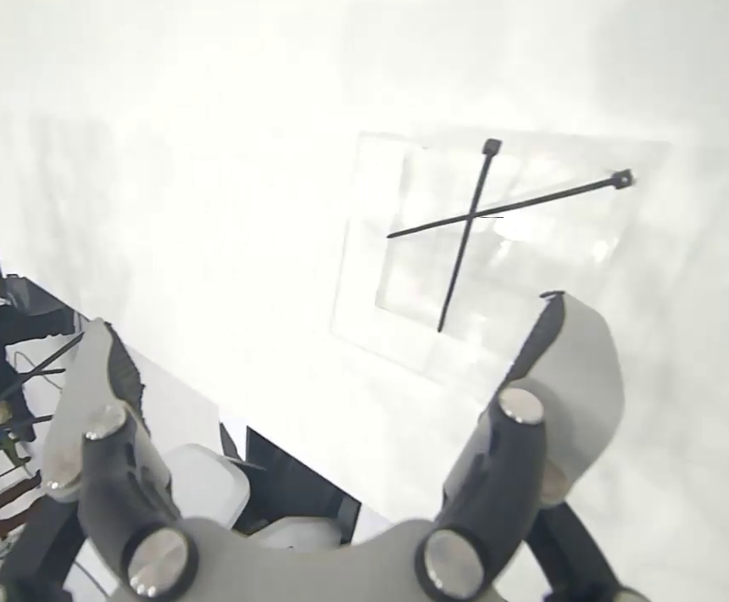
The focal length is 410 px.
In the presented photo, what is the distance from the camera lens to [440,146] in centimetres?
17.8

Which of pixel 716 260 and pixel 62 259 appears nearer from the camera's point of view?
pixel 716 260

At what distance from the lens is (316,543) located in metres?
0.60

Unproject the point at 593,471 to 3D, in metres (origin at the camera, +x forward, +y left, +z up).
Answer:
(0.186, -0.102, -0.076)

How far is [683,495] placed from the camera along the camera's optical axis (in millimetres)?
172

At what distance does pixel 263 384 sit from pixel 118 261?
20.3 cm

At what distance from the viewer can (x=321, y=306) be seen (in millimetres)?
236

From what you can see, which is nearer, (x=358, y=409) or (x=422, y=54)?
(x=422, y=54)

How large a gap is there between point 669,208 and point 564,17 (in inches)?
3.04

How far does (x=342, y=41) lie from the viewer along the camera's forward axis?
185mm

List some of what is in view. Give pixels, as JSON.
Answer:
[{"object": "clear tray", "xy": [364, 284]}]

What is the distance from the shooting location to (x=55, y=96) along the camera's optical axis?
322 mm

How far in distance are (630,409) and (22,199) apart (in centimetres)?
61.3

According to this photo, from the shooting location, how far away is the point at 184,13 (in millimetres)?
224

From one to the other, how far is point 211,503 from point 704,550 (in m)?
0.48

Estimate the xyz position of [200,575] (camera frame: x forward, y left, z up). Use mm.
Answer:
(54, 24, -41)

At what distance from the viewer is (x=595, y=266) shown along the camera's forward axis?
16.3 cm
